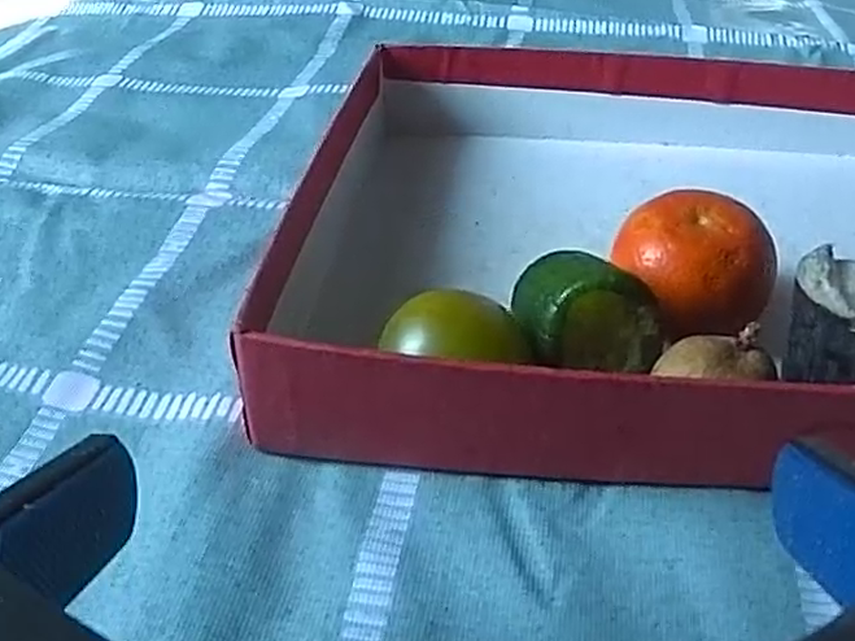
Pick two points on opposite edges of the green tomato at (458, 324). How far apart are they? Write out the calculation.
Physical size: about 3.0 cm
Opposite edges: (388, 319), (522, 329)
Size in pixels = sqrt((522 - 388)^2 + (329 - 319)^2) = 134 px
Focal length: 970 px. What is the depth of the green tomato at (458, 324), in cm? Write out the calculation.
Depth = focal length * physical size / size in pixels = 970 * 3.0 / 134 = 21.7 cm
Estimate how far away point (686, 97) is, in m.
0.360
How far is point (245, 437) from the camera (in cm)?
22.0
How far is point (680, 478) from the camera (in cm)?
20.5
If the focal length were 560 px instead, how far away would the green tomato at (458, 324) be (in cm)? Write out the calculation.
Depth = focal length * physical size / size in pixels = 560 * 3.0 / 134 = 12.5 cm
